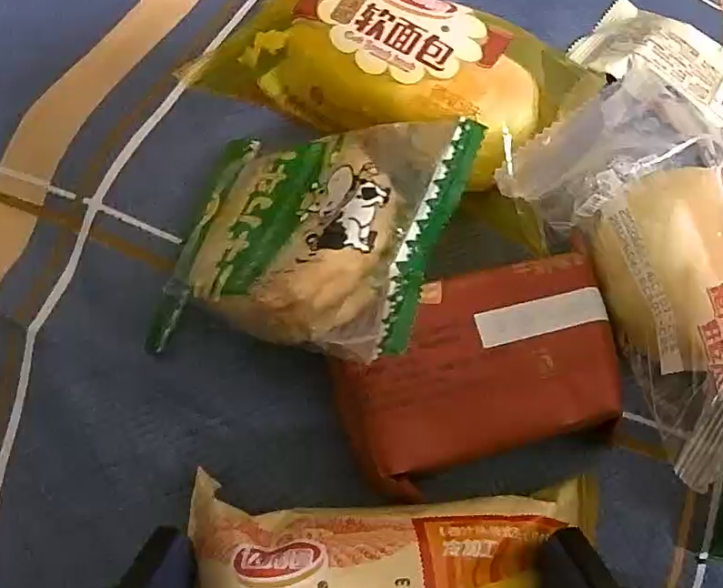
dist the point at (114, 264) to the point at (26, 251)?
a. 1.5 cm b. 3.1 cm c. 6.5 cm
b
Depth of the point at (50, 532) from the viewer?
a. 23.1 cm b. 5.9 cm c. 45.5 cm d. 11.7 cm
d
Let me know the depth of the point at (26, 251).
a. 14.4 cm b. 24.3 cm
a
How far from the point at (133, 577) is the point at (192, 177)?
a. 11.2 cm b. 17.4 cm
a
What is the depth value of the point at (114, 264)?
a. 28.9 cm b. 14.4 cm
b
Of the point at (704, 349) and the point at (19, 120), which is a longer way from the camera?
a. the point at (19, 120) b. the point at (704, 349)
a
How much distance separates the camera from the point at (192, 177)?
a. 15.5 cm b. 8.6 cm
a
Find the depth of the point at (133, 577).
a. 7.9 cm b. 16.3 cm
a
